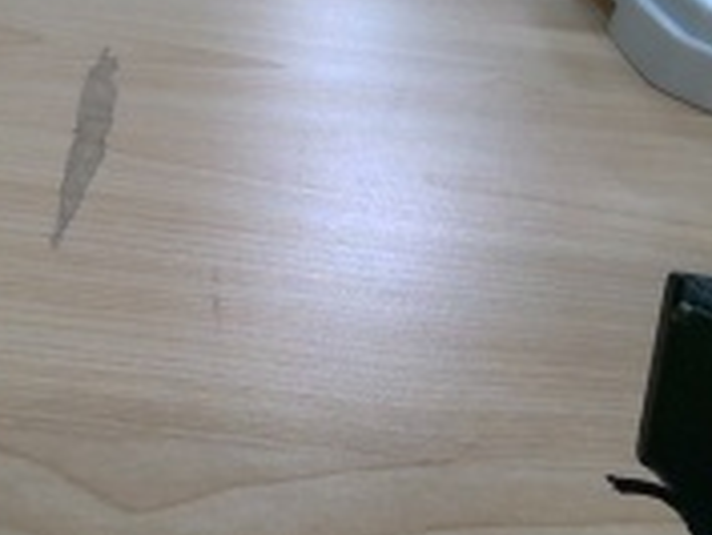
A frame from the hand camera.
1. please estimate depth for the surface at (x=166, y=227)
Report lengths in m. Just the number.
0.203
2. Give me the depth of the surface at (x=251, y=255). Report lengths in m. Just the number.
0.202
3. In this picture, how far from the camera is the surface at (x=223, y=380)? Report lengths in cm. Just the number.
17.1
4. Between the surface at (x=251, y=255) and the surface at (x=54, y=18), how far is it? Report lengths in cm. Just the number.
12.6
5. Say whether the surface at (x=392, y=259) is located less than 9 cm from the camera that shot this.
no
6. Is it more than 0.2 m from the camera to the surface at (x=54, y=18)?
yes
